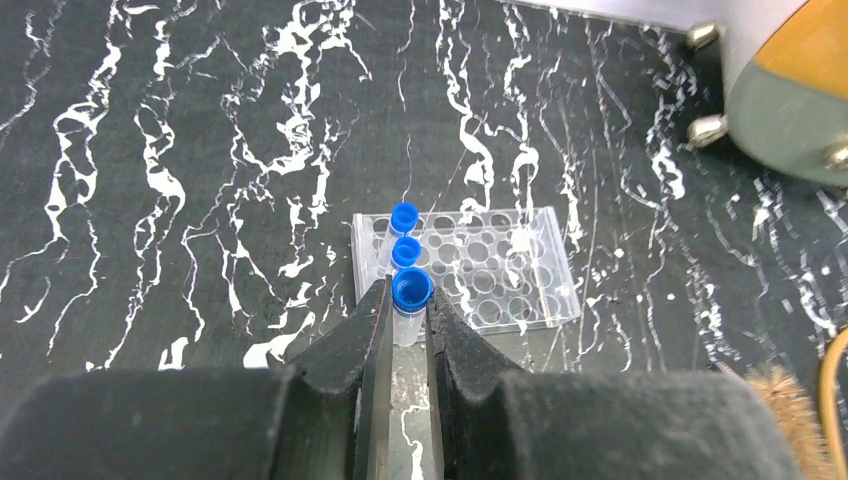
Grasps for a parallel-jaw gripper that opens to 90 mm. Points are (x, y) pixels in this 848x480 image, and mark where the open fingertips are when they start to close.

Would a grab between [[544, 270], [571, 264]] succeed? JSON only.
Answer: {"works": true}

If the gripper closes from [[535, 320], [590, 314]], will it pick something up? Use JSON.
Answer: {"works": false, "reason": "slips"}

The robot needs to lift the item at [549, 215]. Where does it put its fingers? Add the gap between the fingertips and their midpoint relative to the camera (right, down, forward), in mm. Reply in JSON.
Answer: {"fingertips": [[539, 263], [570, 257]], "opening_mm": 26, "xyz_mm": [98, 12, 306]}

